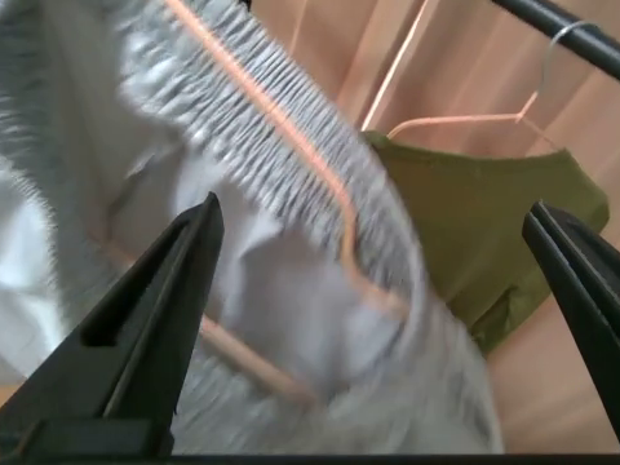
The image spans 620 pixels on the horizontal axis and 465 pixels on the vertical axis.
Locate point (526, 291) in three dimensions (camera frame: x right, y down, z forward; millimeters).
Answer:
(286, 78, 528)

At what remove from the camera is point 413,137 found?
2.541 ft

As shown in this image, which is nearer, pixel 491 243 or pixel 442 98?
pixel 491 243

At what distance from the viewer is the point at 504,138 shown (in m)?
0.678

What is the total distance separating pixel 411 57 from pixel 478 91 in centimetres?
12.5

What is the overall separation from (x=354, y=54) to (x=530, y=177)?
0.444m

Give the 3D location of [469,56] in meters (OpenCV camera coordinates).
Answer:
(0.254, -0.281, 0.643)

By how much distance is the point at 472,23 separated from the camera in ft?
2.012

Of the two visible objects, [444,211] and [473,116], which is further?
[473,116]

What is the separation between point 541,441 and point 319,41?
1052mm

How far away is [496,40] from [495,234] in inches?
12.66

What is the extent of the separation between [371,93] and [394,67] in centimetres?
7.3

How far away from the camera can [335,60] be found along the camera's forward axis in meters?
0.772

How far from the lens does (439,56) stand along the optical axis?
26.02 inches

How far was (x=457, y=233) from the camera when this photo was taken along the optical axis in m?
0.505

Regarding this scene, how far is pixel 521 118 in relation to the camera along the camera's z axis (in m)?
0.644

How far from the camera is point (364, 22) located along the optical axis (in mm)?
711

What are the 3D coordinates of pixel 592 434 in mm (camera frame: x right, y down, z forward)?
(628, 451, 871)

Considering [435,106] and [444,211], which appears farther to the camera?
[435,106]

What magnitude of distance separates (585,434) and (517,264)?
2.179 ft

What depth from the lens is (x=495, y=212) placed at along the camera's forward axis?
475mm
